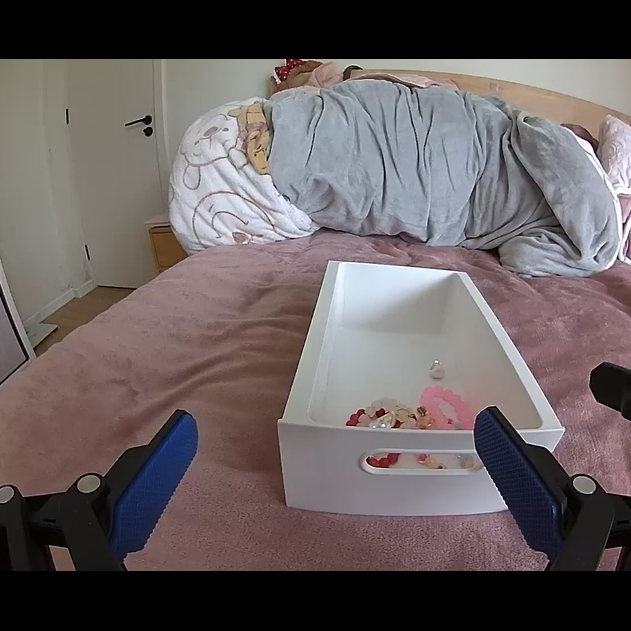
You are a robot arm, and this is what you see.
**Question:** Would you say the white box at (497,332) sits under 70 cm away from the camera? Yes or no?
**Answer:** Yes.

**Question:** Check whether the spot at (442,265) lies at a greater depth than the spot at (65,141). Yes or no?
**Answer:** No.

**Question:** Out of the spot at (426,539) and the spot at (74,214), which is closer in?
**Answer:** The spot at (426,539).

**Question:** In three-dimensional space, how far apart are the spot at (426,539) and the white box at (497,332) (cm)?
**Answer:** 19.2 cm.

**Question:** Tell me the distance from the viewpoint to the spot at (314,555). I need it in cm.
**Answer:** 19.8 cm.

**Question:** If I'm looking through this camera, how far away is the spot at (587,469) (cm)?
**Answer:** 21.6 cm.

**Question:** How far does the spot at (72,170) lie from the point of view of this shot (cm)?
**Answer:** 166.9 cm.

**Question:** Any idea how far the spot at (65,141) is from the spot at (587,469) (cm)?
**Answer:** 259.6 cm.

